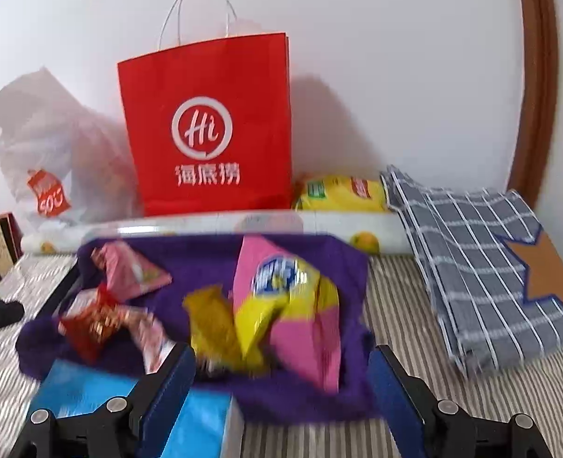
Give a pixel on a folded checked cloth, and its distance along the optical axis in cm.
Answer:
[485, 259], 29.3 cm

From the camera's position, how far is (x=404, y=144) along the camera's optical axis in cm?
46.0

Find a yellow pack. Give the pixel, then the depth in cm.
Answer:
(212, 323), 18.3 cm

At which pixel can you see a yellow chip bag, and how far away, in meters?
(341, 193), 0.414 meters

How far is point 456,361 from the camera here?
0.206m

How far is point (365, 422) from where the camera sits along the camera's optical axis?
0.174 metres

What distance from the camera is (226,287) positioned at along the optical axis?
0.305m

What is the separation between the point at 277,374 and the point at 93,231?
13.30 inches

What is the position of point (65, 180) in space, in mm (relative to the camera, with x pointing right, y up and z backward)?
(-323, 87, -341)

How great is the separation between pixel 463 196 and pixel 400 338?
268mm

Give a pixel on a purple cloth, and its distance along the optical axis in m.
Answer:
[201, 273], 0.323 m

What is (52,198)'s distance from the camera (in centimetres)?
35.5

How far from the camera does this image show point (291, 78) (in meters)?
0.423

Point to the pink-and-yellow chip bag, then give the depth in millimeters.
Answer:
[281,300], 178 millimeters

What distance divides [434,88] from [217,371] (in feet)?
1.694

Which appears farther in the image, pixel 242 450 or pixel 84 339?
pixel 84 339

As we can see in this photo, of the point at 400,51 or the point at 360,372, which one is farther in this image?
the point at 400,51

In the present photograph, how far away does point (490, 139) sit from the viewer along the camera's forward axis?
1.406 feet

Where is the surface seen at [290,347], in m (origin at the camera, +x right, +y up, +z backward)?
(0.006, -0.076, -0.174)

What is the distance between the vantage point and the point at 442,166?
18.51 inches

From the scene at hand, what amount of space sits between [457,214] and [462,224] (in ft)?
0.068

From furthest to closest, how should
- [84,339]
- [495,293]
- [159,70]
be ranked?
[159,70], [495,293], [84,339]

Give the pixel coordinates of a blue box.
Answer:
(178, 427)
